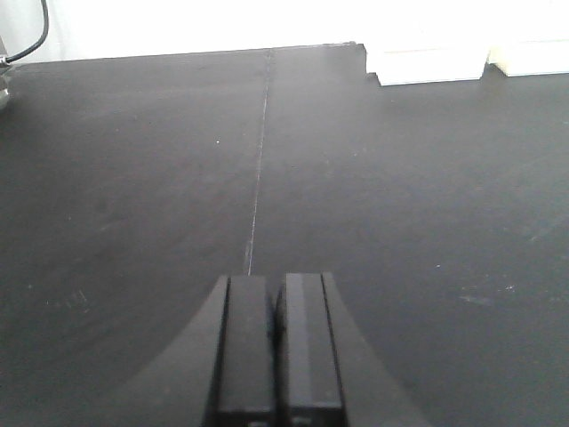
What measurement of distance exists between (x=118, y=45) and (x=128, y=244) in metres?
0.53

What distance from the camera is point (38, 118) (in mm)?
588

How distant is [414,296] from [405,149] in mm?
198

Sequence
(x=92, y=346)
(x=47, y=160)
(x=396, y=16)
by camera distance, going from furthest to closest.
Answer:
(x=396, y=16) → (x=47, y=160) → (x=92, y=346)

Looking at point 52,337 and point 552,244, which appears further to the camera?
point 552,244

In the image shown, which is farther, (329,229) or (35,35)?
(35,35)

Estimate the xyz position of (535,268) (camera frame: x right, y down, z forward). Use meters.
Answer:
(0.183, 0.052, 0.309)

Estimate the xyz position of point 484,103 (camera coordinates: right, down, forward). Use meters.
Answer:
(0.249, -0.106, 0.522)

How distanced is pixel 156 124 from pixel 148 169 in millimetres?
111

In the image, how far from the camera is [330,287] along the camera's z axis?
4.15 inches

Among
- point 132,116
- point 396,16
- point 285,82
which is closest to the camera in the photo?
point 132,116

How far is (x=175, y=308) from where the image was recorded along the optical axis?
30.4cm

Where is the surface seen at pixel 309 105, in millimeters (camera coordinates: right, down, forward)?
(46, -112, 561)

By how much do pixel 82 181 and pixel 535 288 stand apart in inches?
16.00

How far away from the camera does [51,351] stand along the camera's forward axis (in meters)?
0.28

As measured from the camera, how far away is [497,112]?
50.0cm

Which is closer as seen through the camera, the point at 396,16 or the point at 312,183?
the point at 312,183

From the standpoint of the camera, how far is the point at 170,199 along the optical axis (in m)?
0.41

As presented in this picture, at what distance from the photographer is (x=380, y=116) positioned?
515 millimetres

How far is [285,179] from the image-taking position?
1.394ft

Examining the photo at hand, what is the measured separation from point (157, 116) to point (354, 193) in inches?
11.72

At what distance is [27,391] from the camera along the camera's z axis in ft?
0.85

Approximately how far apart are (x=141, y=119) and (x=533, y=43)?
49.5 cm
